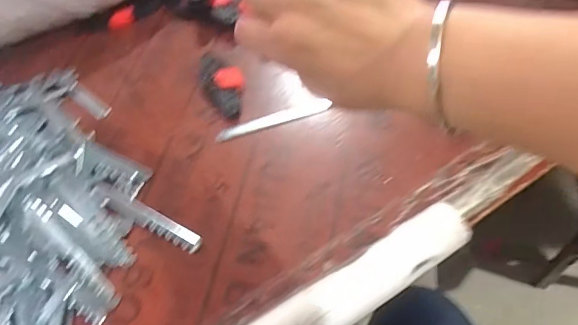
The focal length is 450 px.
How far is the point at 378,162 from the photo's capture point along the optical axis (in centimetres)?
49.3

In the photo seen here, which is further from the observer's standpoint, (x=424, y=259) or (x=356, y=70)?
(x=424, y=259)

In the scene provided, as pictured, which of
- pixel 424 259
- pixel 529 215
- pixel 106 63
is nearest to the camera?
pixel 424 259

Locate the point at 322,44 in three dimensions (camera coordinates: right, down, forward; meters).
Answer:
(0.019, -0.066, 0.250)

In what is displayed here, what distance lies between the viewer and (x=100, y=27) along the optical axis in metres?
0.689

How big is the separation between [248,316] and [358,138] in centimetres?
22.9

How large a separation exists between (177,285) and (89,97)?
32.1 cm

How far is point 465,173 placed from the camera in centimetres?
46.9

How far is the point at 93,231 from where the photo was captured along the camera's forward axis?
0.470 m

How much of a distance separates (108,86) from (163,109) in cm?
10.5

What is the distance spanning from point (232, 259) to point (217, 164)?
12.3 cm

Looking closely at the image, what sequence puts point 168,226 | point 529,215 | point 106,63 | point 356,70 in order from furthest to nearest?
point 529,215 > point 106,63 > point 168,226 > point 356,70

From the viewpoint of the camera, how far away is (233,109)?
56.7 centimetres

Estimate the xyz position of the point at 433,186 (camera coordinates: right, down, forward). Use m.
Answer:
(0.150, 0.025, 0.467)

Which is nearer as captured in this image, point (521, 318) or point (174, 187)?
point (174, 187)

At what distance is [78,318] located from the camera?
1.379 ft

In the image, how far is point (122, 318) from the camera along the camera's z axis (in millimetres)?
422

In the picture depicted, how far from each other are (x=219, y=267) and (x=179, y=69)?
305 mm

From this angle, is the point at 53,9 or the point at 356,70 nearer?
the point at 356,70

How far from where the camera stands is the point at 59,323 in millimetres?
416

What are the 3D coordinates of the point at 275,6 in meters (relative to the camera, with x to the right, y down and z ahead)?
(-0.008, -0.093, 0.265)

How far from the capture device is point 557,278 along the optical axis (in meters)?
0.995

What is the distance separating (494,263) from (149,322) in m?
0.947
